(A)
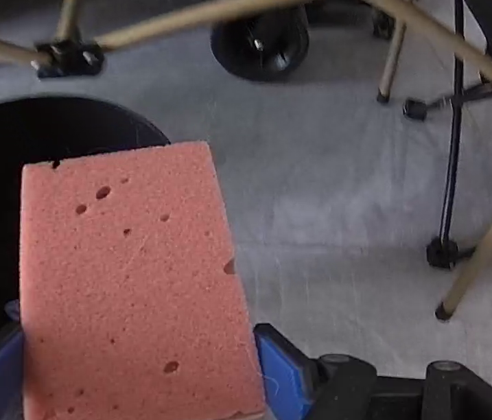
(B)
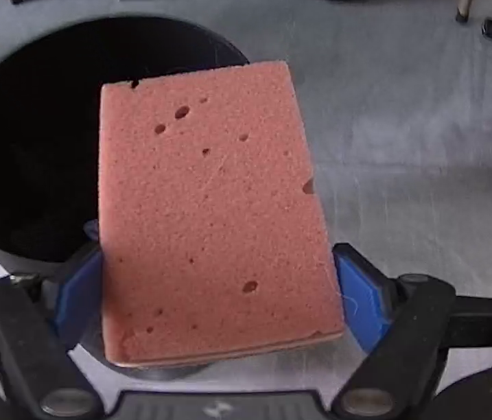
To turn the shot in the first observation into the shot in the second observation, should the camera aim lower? yes
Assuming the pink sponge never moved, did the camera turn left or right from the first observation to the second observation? left
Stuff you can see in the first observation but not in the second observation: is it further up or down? up
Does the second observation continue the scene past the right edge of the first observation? no
